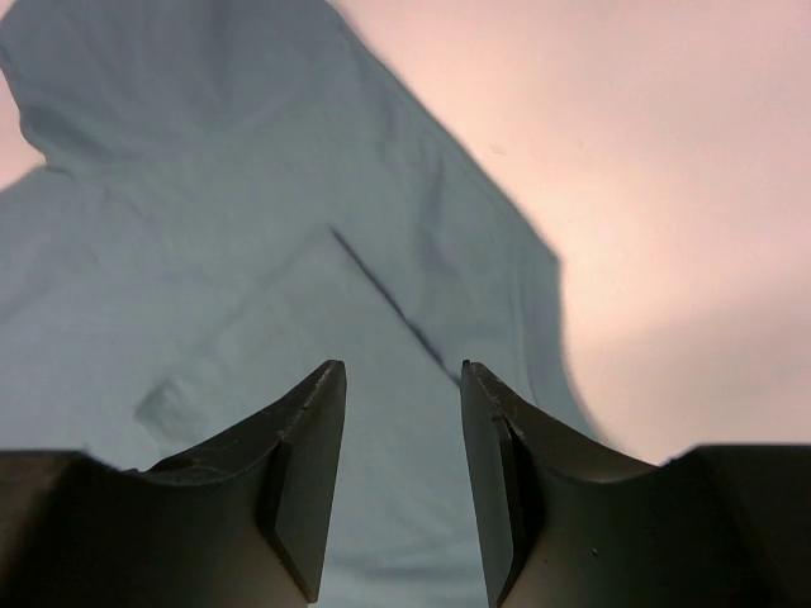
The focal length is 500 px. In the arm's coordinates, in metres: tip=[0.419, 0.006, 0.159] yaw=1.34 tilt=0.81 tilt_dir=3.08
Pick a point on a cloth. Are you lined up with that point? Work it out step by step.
Cloth: pixel (249, 212)
Spot straight below the gripper: (450, 320)
Gap right in the picture ≈ -0.128 m
Gap up in the picture ≈ 0.068 m
Picture right, in the arm's axes = (cos(yaw), sin(yaw)) = (cos(1.34), sin(1.34)) = (0.229, 0.973)
Picture up, in the arm's axes = (-sin(yaw), cos(yaw)) = (-0.973, 0.229)
Move = gap right × picture right + gap up × picture up = -0.128 × (0.229, 0.973) + 0.068 × (-0.973, 0.229) = (-0.095, -0.109) m
Goal = tip + move = (0.419, 0.006) + (-0.095, -0.109) = (0.324, -0.103) m
Distance to move = √((-0.095)² + (-0.109)²) = 0.145 m
Lined up (within 0.02 m)? 0.145 ≥ 0.02, so no
